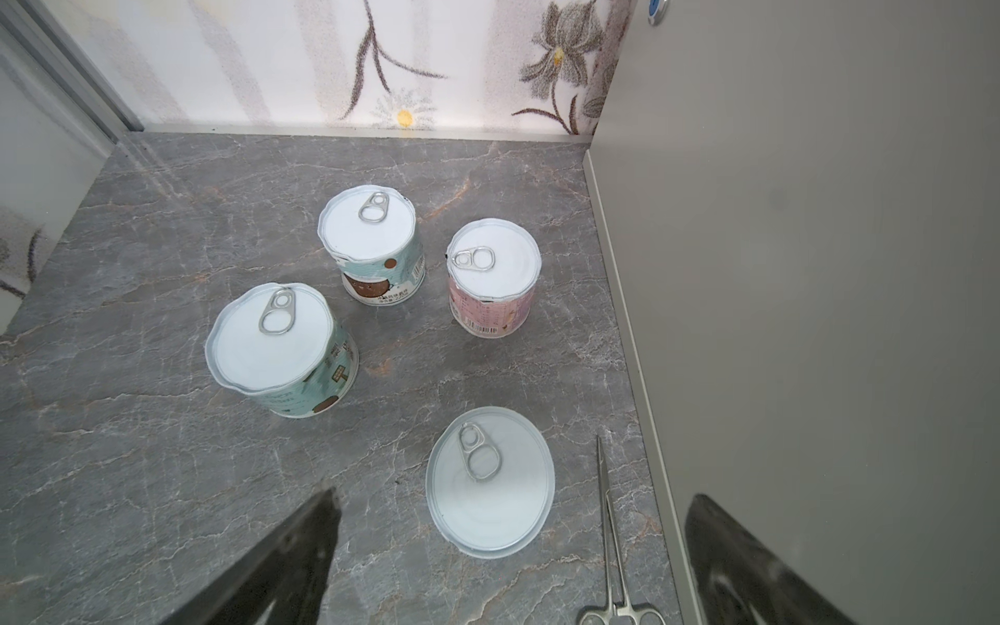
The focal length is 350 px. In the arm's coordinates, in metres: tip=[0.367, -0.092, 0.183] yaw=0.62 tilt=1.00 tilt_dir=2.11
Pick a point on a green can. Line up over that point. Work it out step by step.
Green can: pixel (488, 480)
Where the gripper would land: (482, 519)
Offset right in the picture ≈ 0.003 m
Offset up in the picture ≈ 0.018 m
Picture right, in the arm's axes = (cos(yaw), sin(yaw)) = (cos(0.62), sin(0.62)) = (0.814, 0.581)
Picture up, in the arm's axes = (-sin(yaw), cos(yaw)) = (-0.581, 0.814)
Move = offset right × picture right + offset up × picture up = 0.003 × (0.814, 0.581) + 0.018 × (-0.581, 0.814) = (-0.008, 0.016) m
New position = tip + move = (0.367, -0.092) + (-0.008, 0.016) = (0.359, -0.076) m
Distance to move = √((-0.008)² + 0.016²) = 0.018 m
Lined up already (within 0.02 m)? 0.018 < 0.02, so yes
